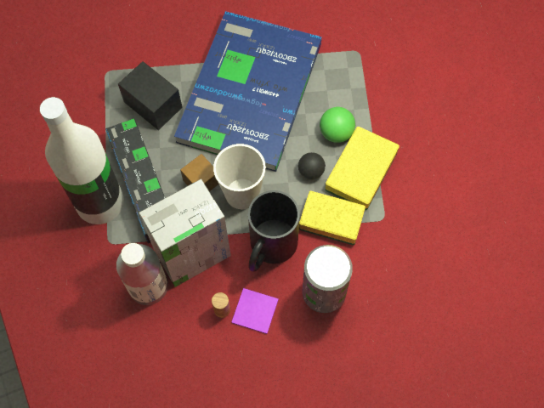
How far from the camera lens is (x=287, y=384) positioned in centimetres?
121.6

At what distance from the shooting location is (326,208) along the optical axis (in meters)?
1.290

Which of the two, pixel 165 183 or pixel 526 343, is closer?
pixel 526 343

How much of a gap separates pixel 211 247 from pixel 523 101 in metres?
0.578

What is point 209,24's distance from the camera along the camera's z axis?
1.453 meters

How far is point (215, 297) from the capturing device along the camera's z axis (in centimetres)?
121.6

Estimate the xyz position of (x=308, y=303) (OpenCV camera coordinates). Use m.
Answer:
(0.053, 0.145, 1.243)

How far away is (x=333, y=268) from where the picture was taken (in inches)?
45.46

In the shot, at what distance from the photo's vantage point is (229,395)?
1211 mm

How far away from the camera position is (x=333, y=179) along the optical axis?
130.7cm

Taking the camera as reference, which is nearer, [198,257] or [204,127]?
[198,257]

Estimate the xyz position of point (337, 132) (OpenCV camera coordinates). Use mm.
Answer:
(103, -112, 1319)

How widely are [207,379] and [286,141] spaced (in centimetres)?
39.8

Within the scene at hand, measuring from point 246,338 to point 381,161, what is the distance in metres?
0.344

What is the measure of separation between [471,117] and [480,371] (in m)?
0.415

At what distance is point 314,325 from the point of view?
4.097 feet

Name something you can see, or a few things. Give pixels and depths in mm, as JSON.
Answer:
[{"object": "book", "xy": [249, 88], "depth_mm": 1376}, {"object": "bottle", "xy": [81, 166], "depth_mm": 1135}]
